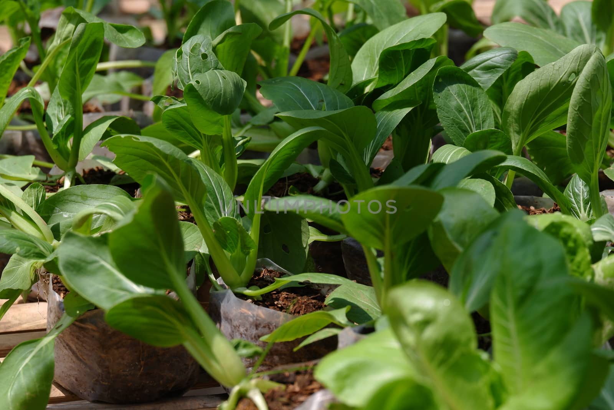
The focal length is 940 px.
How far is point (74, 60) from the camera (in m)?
0.889
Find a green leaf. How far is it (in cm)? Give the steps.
Position in the image: (149, 239)
Endpoints: (144, 285), (154, 179)
Apparent size = √((154 − 144)² + (285 − 179)²) = 106 px
Actual size ≈ 7.0 cm
Distance from the camera = focal length × actual size ÷ apparent size = 940 × 7.0 ÷ 106 = 62.1 cm
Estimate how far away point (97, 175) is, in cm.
103.9
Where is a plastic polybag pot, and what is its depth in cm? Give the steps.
Position in the image: (115, 360)
Endpoints: (47, 329), (188, 388)
Apparent size = √((188 − 47)² + (388 − 329)²) = 153 px
Actual size ≈ 12.5 cm
Distance from the camera = focal length × actual size ÷ apparent size = 940 × 12.5 ÷ 153 = 76.8 cm
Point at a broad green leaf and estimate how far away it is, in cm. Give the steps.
Position in the image: (527, 305)
Endpoints: (524, 224), (557, 407)
Apparent size = √((557 − 524)² + (407 − 224)²) = 186 px
Actual size ≈ 10.8 cm
Distance from the camera = focal length × actual size ÷ apparent size = 940 × 10.8 ÷ 186 = 54.6 cm
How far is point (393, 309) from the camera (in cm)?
53.5
